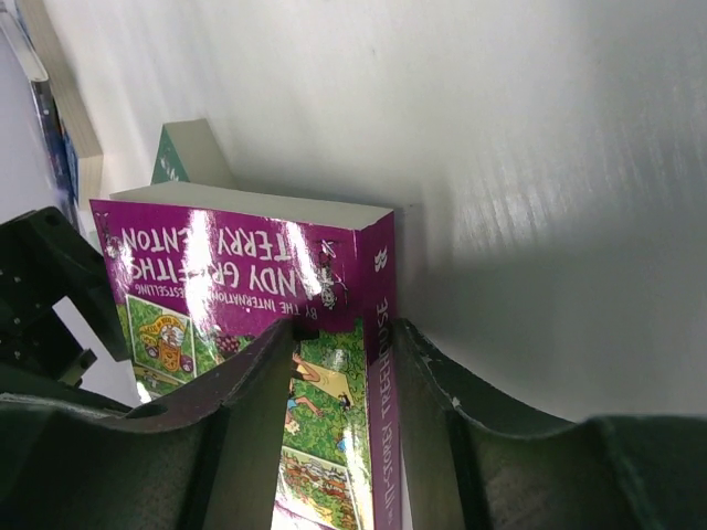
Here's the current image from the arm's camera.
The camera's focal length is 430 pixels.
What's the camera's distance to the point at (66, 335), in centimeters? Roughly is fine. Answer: Estimated at 26 centimeters.
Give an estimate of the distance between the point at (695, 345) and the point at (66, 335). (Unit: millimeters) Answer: About 301 millimeters.
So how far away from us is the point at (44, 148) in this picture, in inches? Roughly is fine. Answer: Close to 19 inches.
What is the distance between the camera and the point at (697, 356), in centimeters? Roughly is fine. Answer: Somewhere near 9 centimeters.
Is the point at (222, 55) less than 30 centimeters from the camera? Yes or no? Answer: yes
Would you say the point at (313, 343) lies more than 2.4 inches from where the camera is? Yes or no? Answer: yes
